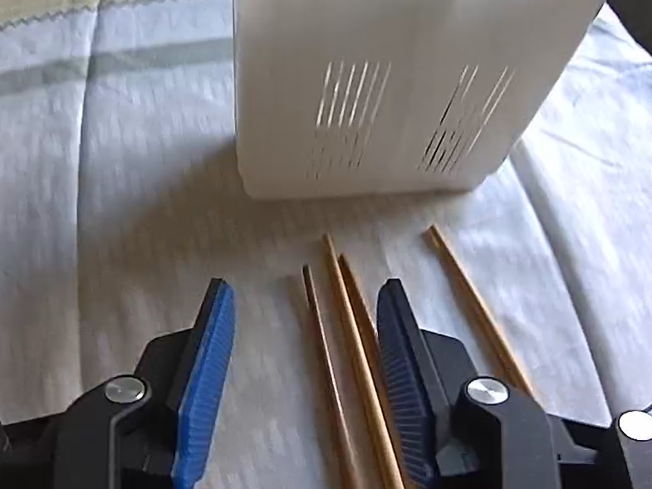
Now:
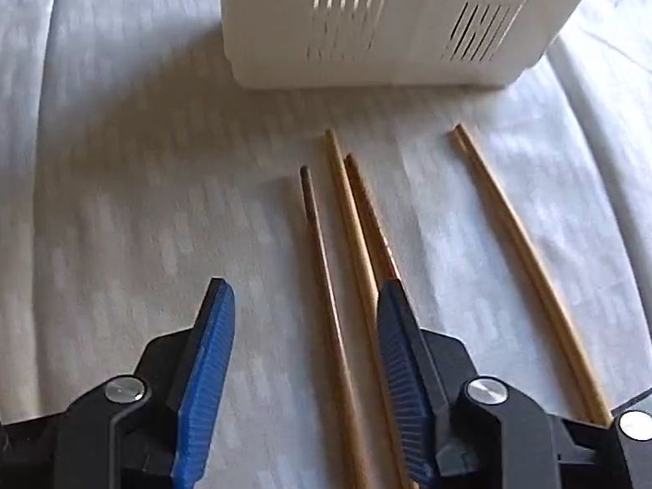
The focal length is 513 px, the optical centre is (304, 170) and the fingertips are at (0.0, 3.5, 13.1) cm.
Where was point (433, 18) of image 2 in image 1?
[410, 143]
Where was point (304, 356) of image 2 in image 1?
[310, 415]
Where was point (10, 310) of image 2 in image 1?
[61, 383]
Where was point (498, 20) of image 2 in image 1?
[463, 141]
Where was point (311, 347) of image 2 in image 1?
[315, 406]
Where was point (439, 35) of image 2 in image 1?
[415, 155]
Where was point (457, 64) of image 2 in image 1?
[430, 175]
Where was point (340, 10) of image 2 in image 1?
[334, 142]
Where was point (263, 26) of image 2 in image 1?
[272, 157]
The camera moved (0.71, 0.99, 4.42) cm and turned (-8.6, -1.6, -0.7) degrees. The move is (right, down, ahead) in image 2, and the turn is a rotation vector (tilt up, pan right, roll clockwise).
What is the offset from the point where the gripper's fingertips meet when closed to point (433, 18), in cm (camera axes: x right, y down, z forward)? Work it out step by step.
Same point in image 1: (410, 143)
Lens distortion: too large to triangulate
Depth ≈ 17.3 cm
Right of the camera ≈ 4.6 cm
Down from the camera ≈ -5.4 cm
Offset = (right, down, depth) - fingertips = (4.6, -5.4, 17.3) - (0.0, 3.5, 13.1) = (4.6, -8.9, 4.2) cm
Between the fingers? no
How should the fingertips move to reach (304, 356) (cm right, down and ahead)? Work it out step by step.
Same point in image 1: (310, 415)
Lens distortion: too large to triangulate
Depth ≈ 16.4 cm
Right of the camera ≈ 0.0 cm
Down from the camera ≈ 6.2 cm
Offset = (right, down, depth) - fingertips = (0.0, 6.2, 16.4) - (0.0, 3.5, 13.1) = (0.0, 2.7, 3.3) cm
Between the fingers? no
